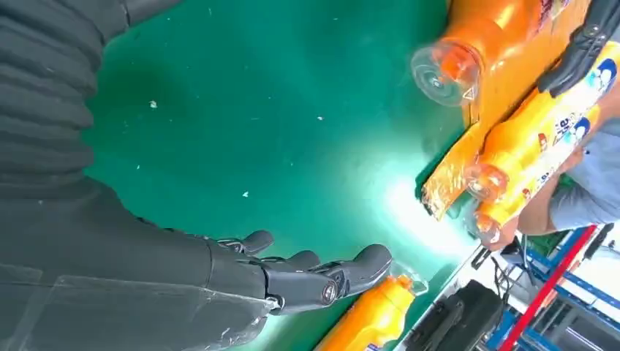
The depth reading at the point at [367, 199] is 0.363 meters.
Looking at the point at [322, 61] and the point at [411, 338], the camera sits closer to the point at [322, 61].
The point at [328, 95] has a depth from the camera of 0.254 meters.
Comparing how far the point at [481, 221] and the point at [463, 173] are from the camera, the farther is the point at [481, 221].
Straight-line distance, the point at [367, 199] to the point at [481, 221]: 0.303 meters.
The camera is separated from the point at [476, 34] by 0.255 meters.
